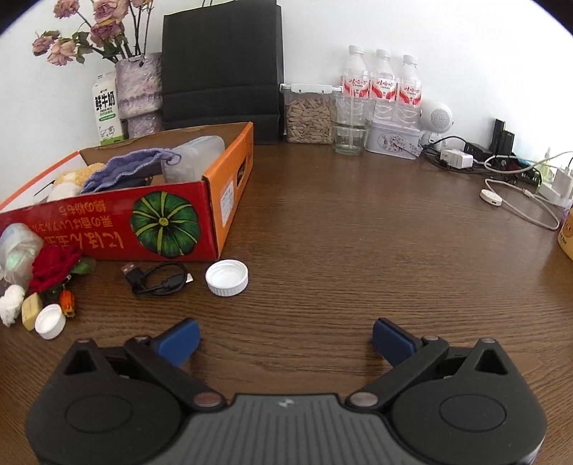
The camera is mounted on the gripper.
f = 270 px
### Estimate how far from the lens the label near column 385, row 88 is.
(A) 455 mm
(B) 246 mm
(A)

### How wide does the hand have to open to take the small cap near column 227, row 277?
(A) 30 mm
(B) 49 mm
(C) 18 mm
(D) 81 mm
(A)

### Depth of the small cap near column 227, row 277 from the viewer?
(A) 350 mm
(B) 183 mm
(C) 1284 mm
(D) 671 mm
(B)

